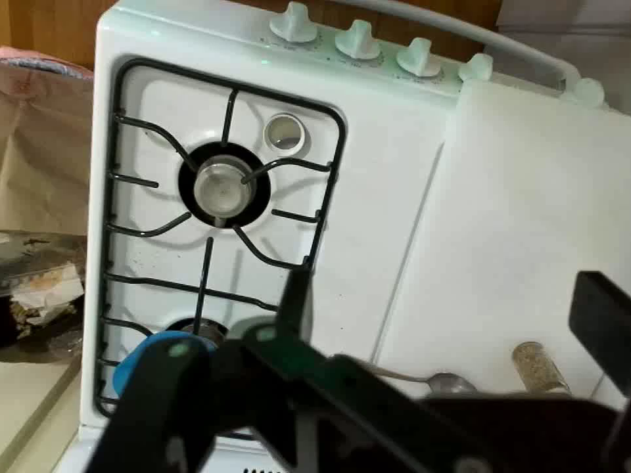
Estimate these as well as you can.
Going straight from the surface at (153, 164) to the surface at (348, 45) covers 9.6 inches.
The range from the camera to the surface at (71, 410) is 31.2 inches.
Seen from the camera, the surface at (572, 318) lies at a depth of 6.1 inches.
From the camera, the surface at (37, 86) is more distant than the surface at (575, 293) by 26.0 inches.
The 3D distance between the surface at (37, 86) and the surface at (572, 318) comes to 35.0 inches.
